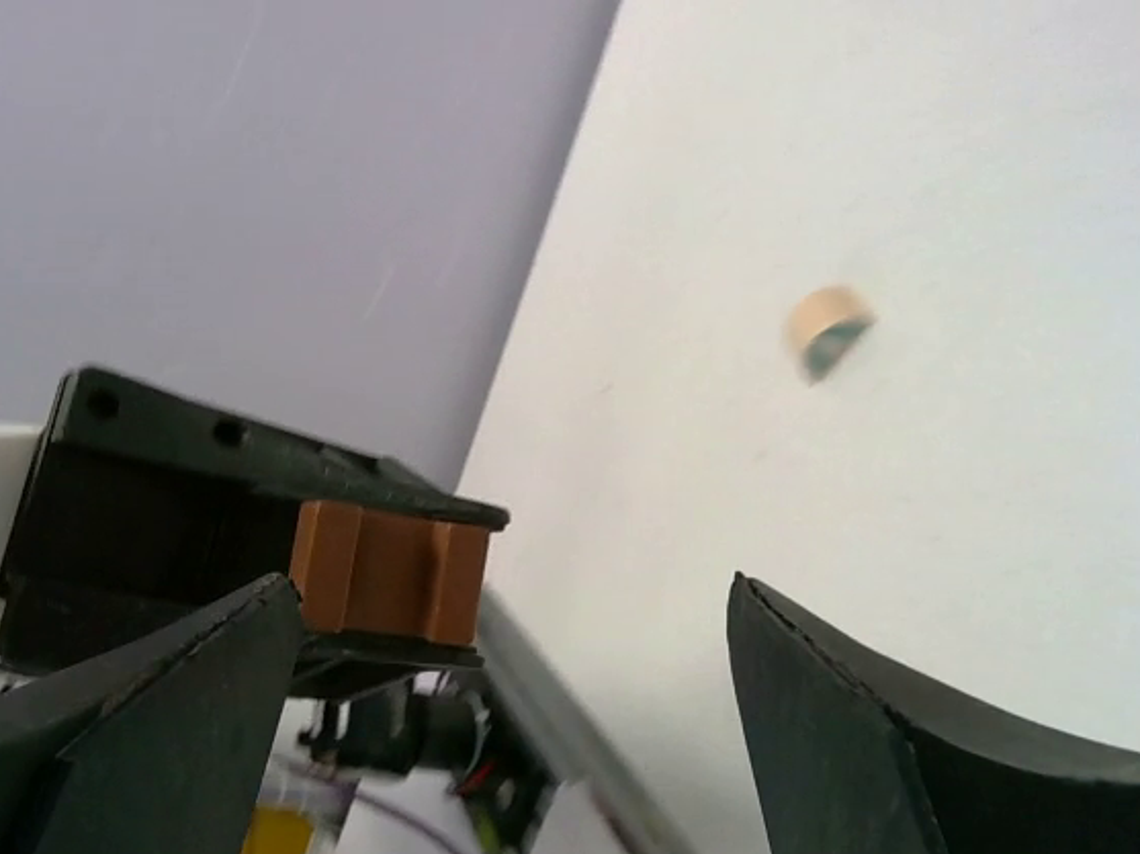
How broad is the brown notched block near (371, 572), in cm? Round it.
roughly 3 cm
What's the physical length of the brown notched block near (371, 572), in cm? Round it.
roughly 5 cm
